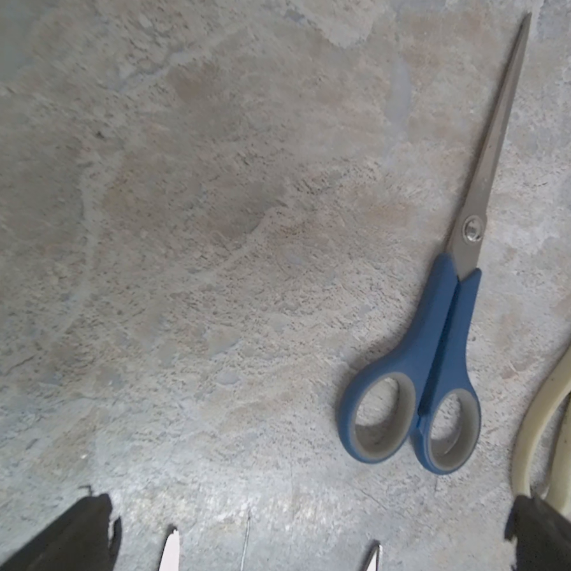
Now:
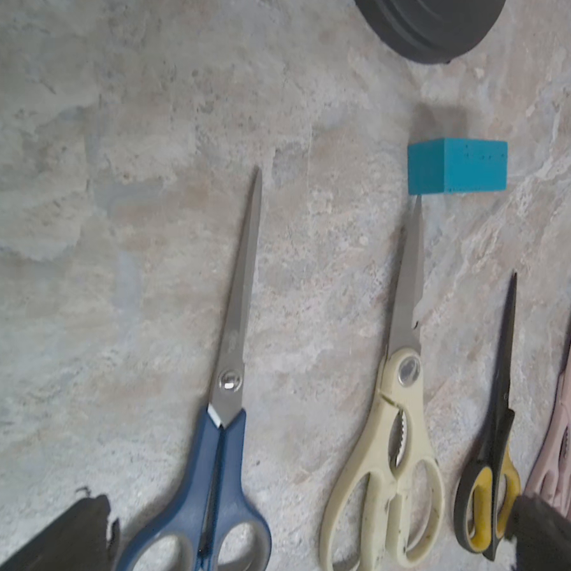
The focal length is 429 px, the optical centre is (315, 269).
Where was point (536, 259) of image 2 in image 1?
out of view
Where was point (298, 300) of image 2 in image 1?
[537, 172]
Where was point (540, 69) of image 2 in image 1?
out of view
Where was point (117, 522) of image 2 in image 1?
[348, 350]
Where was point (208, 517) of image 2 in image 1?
[431, 374]
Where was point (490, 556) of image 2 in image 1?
out of view
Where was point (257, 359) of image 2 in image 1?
[492, 222]
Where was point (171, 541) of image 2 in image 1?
[388, 391]
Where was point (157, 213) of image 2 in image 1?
[435, 31]
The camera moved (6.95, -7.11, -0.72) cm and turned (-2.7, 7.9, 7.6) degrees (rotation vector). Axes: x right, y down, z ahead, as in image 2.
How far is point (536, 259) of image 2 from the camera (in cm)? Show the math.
Match in image 1: out of view, so can't triangulate
Estimated depth ~ 29.5 cm
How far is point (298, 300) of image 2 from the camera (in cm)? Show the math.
Match in image 1: (537, 172)
Lens distortion: small
Without the rotation = (537, 172) rotated by (2.7, -7.9, -7.6) degrees = (454, 133)
Disparity in y = 133 - 300 = -167 px
Pixels from centre = 133 - 269 = -136 px
Depth = (focal length * move down - pixels from centre * move ahead) / disparity = (429 * (-7.11) - (-136) * (-0.72)) / (-167) = (-3050.19 - 97.92) / (-167) = -3148.11 / (-167) = 18.9 cm
